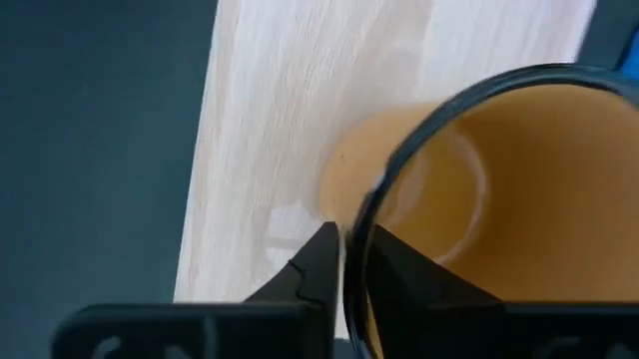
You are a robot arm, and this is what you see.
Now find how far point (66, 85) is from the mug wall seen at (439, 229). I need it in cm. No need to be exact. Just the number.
22
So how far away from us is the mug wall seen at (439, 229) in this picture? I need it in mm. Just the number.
179
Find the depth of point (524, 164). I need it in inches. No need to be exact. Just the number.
6
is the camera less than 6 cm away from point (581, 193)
no
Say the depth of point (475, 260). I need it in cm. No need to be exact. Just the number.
17
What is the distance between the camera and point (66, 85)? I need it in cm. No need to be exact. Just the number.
18
